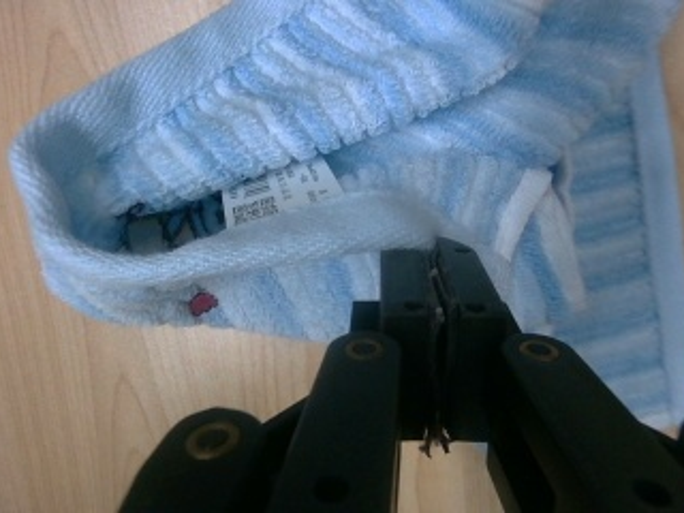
- What depth does the camera see the towel seen at (353, 161) at?
- Roughly 15.3 centimetres from the viewpoint.
- If you measured from the camera, would the sewn-in label seen at (283, 195) or point (531, 490) be closer?
- Point (531, 490) is closer to the camera.
- Give the depth of point (452, 475) relative to the camera.
- 18.5 centimetres.
- What distance separates point (663, 415) from the camera?
- About 17.6 centimetres.
- Looking at this photo, is point (13, 187) or point (516, 353) farther from where the picture was taken?
- Point (13, 187), by depth.
- Depth reading at point (541, 50)?
- Around 14.8 centimetres.
- How far is point (588, 129) from me, looking through this camera?
- Approximately 16.0 centimetres.
- I need the actual distance from the sewn-in label seen at (283, 195) to the towel seen at (353, 161), not the on-screen one.
- The distance is about 2.9 centimetres.
